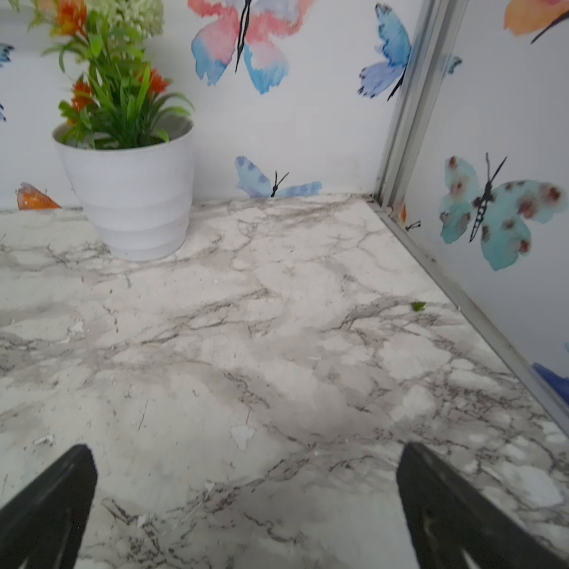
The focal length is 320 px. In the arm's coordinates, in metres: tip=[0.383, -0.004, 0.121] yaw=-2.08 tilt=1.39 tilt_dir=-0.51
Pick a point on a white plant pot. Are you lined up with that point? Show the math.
White plant pot: at (134, 197)
Going straight down, the gripper lands: below the picture
Offset right in the picture ≈ -0.094 m
Offset up in the picture ≈ 0.222 m
Picture right, in the arm's axes = (cos(yaw), sin(yaw)) = (cos(-2.08), sin(-2.08)) = (-0.487, -0.873)
Picture up, in the arm's axes = (-sin(yaw), cos(yaw)) = (0.873, -0.487)
Move = offset right * picture right + offset up * picture up = -0.094 * (-0.487, -0.873) + 0.222 * (0.873, -0.487) = (0.240, -0.026) m
New position = tip + move = (0.383, -0.004) + (0.240, -0.026) = (0.623, -0.030) m
Distance to move = sqrt(0.240^2 + (-0.026)^2) = 0.241 m
Lined up (within 0.02 m)? 0.241 >= 0.02, so no
